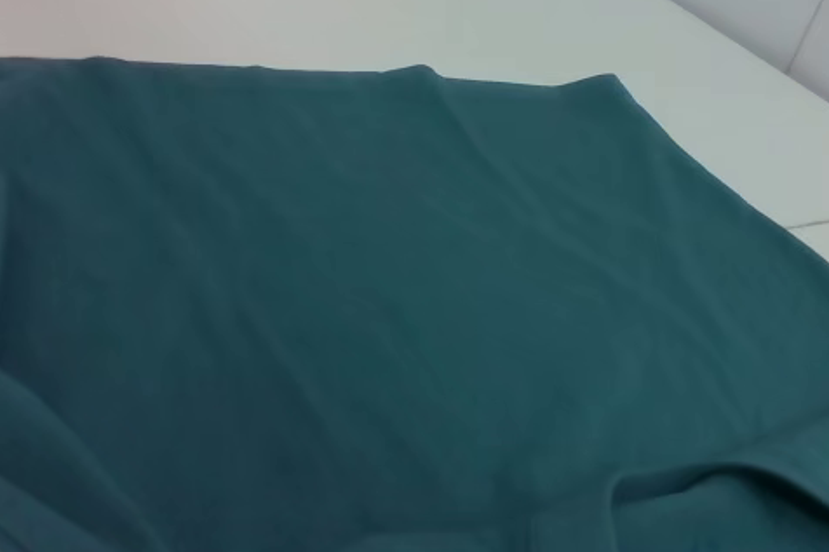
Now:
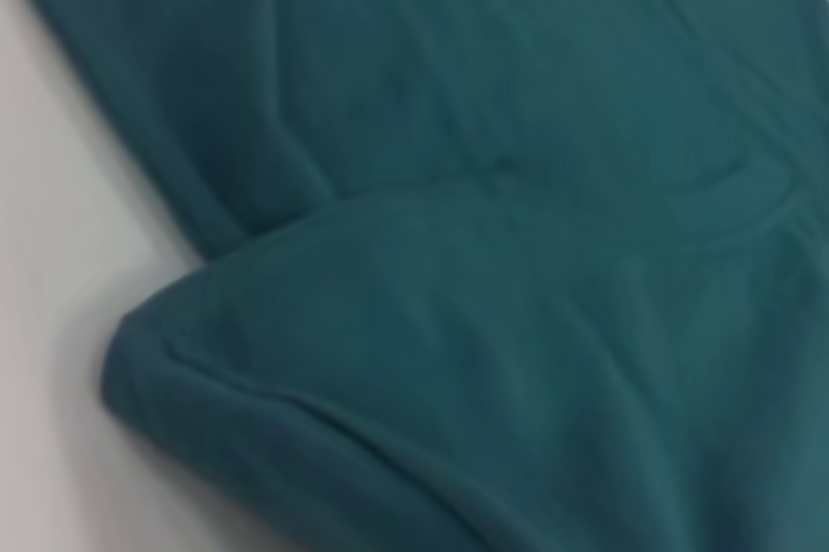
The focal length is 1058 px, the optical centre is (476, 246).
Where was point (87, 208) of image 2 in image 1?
out of view
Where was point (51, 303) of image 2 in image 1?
out of view
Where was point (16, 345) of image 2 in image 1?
out of view
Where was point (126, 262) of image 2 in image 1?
out of view
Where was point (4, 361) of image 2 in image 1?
out of view
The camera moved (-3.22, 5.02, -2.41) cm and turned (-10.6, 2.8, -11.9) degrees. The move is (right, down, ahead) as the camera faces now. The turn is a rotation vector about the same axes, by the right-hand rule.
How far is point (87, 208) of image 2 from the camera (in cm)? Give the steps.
Match in image 1: out of view, so can't triangulate
Estimated depth ≈ 28.1 cm
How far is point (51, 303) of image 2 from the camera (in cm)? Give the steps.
Match in image 1: out of view, so can't triangulate
Estimated depth ≈ 25.6 cm
